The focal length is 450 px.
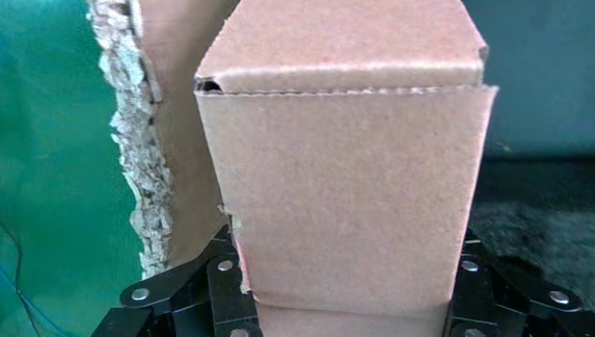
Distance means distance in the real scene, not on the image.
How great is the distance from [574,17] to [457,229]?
11.38 inches

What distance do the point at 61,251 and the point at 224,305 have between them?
1.598 metres

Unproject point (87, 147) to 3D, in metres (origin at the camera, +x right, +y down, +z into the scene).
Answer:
(-0.581, -0.057, 1.285)

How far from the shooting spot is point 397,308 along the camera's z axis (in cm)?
11.8

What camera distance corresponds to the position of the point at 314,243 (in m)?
0.111

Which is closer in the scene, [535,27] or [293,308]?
[293,308]

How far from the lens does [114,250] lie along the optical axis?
4.637 ft

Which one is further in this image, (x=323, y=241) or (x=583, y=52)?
(x=583, y=52)

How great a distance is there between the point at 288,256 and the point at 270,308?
0.020m

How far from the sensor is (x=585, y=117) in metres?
0.333

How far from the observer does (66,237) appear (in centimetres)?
146.1

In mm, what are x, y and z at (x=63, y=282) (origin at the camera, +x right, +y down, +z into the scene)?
(-803, 392, 1560)

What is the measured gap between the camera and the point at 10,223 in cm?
152.5

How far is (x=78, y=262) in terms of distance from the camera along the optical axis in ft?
4.906

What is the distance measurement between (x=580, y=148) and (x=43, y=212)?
151.7 cm

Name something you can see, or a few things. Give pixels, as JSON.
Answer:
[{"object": "small box", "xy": [345, 186]}, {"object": "large box", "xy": [132, 124]}]

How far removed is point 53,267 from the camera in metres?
1.547

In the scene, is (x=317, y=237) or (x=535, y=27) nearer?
(x=317, y=237)
